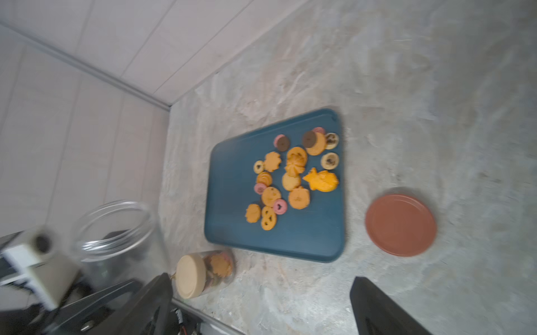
<question>If the image gets a direction arrow showing which way the gripper must move to reach the jar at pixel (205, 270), does it point right or left?</question>
<answer>left</answer>
<question>With x increasing toward the image's left edge, which of the round red-brown lid or the jar has the smaller x?</question>
<answer>the round red-brown lid</answer>
<question>If this image were spun half a turn, would the gripper appear right of the round red-brown lid?</question>
<answer>yes</answer>
<question>Sorting items by how far they are from the camera, farthest first, does the jar come after the round red-brown lid?</question>
<answer>no</answer>
